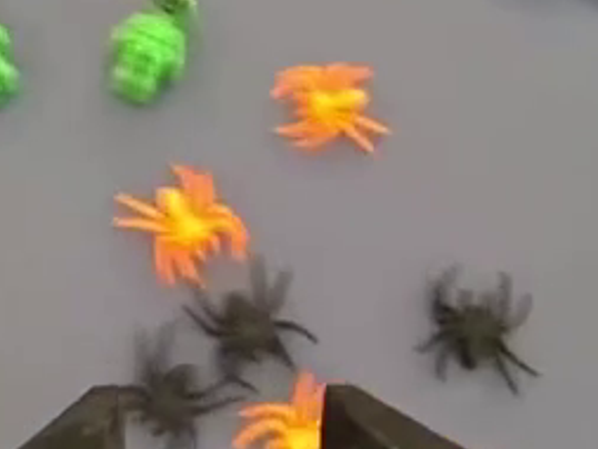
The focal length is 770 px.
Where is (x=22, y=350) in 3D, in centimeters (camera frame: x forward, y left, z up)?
(17.5, 6.6, -3.0)

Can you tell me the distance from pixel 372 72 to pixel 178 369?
0.347ft

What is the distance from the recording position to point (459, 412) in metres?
0.198

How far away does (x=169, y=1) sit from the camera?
22.1 centimetres

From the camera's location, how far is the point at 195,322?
0.621 ft

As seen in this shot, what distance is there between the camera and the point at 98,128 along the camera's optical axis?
204 millimetres

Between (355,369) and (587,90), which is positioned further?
(587,90)

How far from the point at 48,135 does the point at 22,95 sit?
0.014m

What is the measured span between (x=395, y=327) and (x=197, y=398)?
55 mm

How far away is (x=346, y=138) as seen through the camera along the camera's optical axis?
0.729 feet

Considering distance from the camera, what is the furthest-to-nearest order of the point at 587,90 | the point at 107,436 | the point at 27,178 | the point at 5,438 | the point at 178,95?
the point at 587,90 → the point at 178,95 → the point at 27,178 → the point at 5,438 → the point at 107,436

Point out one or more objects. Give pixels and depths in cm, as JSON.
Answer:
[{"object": "orange spider", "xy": [287, 440], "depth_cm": 18.3}, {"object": "black spider", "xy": [169, 398], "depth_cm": 18.0}]

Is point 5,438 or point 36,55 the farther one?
point 36,55

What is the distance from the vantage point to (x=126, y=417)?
6.90 inches

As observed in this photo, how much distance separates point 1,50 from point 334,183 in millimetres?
97

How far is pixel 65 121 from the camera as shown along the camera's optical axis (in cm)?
20.3

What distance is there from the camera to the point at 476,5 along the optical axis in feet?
0.832

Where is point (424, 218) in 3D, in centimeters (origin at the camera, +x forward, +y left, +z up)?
(21.8, -3.2, 0.1)
